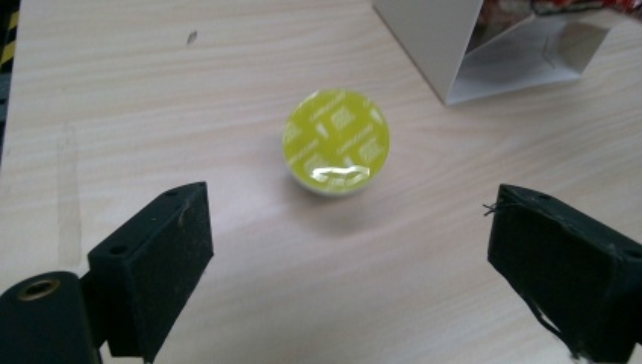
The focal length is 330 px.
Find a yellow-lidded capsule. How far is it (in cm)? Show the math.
Location: (338, 140)
Opposite edges: (299, 105), (371, 178)
Apparent size = √((371 − 299)² + (178 − 105)²) = 103 px
Real size ≈ 5.0 cm
Depth = focal length × real size / apparent size = 330 × 5.0 / 103 = 16.0 cm
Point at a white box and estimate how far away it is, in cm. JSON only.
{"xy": [456, 46], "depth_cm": 20.9}
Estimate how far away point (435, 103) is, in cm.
23.3
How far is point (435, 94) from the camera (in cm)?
23.8
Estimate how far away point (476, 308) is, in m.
0.159
